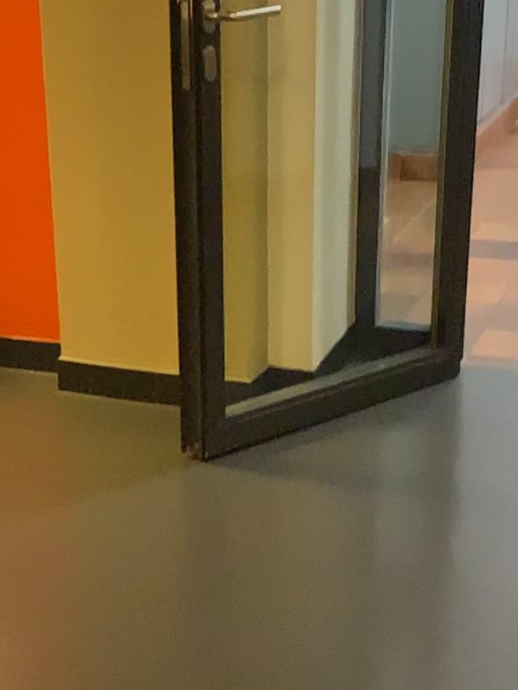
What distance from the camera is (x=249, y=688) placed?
7.89 feet

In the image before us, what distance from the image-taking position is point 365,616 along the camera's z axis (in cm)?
263

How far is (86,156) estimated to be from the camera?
11.7ft

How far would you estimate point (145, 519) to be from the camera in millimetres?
3020

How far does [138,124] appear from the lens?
3.39m

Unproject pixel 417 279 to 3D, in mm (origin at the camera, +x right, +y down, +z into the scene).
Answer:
(536, -221, 4705)

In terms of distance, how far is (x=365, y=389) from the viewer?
12.0ft

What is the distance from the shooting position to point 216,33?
120 inches

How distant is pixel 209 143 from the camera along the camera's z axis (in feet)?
10.1

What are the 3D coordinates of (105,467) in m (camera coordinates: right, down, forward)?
(-0.37, 0.29, 3.28)

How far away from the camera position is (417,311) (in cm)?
447
